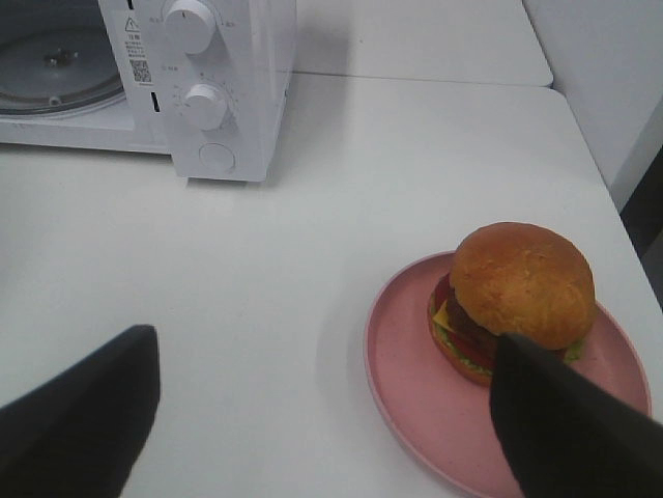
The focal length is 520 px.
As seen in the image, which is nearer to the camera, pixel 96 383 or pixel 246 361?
pixel 96 383

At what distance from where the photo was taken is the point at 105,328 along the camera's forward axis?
0.424m

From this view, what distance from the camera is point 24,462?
0.204 ft

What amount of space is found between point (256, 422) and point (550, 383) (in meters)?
0.306

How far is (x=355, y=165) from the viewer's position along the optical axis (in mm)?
572

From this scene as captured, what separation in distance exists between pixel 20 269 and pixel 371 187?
339 mm

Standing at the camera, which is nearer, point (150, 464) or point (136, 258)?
point (150, 464)

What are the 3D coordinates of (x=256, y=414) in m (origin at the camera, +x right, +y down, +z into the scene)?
(-0.054, 0.133, 0.375)

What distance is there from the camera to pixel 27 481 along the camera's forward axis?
2.38 inches

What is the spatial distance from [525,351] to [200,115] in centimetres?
40.0

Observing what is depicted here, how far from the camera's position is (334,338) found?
41.9 centimetres

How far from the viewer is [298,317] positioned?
432 millimetres

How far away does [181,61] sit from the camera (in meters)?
0.440

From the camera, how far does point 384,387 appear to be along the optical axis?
382 millimetres

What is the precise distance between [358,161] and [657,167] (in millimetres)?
303

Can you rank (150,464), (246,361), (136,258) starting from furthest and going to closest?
(136,258), (246,361), (150,464)

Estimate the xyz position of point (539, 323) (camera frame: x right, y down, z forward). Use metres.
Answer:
(0.134, 0.060, 0.336)

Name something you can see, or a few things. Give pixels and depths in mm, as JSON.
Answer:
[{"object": "burger", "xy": [523, 279], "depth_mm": 342}, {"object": "flat pink plate", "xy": [414, 385], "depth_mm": 385}]
